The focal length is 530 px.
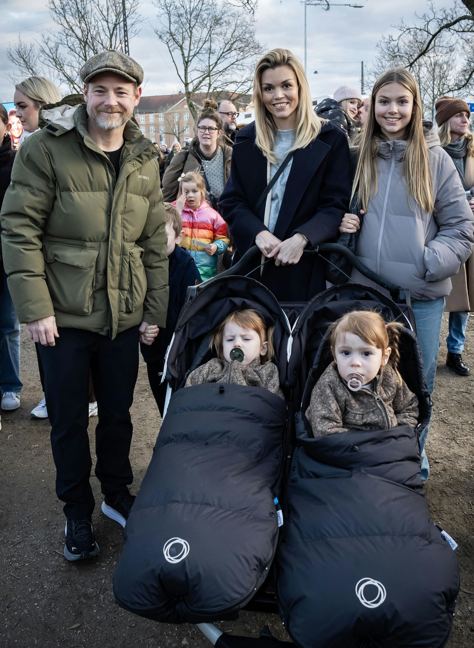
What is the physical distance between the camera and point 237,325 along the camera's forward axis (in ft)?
8.17

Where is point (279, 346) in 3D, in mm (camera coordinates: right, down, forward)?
(198, 106, 2485)

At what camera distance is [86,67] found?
8.00 ft

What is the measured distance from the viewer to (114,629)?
231cm

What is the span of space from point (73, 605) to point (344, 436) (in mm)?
1576

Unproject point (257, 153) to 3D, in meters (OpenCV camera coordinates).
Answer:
(0.12, -0.95, 2.91)

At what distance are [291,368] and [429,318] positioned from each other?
3.14ft

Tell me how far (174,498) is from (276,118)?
2131mm

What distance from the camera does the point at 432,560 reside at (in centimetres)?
149

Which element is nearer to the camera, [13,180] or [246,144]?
[13,180]

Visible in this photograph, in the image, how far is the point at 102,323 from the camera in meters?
2.55

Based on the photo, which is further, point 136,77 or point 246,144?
point 246,144

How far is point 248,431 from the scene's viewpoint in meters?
1.92

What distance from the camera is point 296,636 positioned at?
144 centimetres

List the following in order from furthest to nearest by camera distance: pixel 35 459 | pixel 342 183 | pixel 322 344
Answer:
pixel 35 459 > pixel 342 183 > pixel 322 344

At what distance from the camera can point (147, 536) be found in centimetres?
157

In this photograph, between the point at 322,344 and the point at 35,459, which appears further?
the point at 35,459

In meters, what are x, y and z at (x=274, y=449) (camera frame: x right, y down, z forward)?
(0.14, 0.47, 1.97)

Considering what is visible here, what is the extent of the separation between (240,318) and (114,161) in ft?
3.21

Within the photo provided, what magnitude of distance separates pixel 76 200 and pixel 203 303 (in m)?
0.76

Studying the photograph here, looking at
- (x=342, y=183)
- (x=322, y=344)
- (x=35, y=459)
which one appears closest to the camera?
(x=322, y=344)

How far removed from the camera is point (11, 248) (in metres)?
2.33

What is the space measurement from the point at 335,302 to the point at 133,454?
1.98m
